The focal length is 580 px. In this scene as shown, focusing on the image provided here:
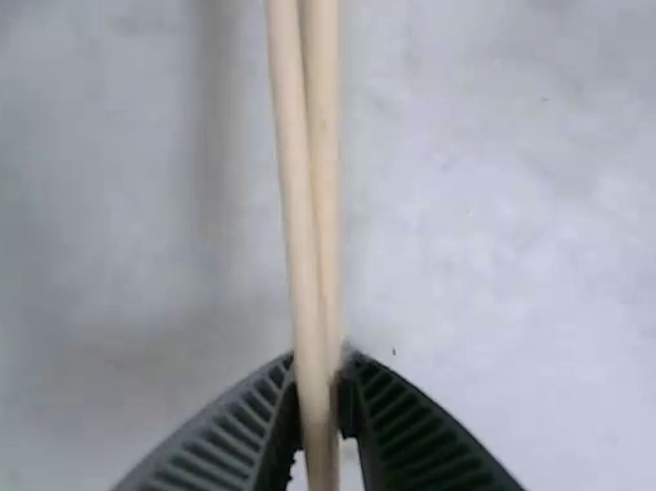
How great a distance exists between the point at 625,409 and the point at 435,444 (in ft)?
0.33

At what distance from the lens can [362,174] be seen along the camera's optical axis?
0.478 feet

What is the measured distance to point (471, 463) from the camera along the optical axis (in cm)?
9.1

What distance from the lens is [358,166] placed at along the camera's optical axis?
0.475ft

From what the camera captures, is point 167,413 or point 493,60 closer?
point 493,60

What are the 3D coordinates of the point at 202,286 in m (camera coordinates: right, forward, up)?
(-0.034, 0.159, -0.011)

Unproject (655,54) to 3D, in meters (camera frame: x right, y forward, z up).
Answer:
(0.075, 0.132, 0.044)

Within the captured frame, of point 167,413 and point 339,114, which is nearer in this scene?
point 339,114

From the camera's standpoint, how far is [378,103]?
0.455ft

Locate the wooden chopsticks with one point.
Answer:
(303, 186)

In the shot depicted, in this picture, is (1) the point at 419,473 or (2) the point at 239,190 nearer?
(1) the point at 419,473

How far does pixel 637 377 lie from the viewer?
0.16 m

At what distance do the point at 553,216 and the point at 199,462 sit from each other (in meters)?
0.10

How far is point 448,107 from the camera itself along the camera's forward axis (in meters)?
0.14

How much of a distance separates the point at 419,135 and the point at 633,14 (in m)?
0.05

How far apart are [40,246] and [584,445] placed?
0.548 ft

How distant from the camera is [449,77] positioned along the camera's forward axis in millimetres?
136

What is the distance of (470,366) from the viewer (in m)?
0.17
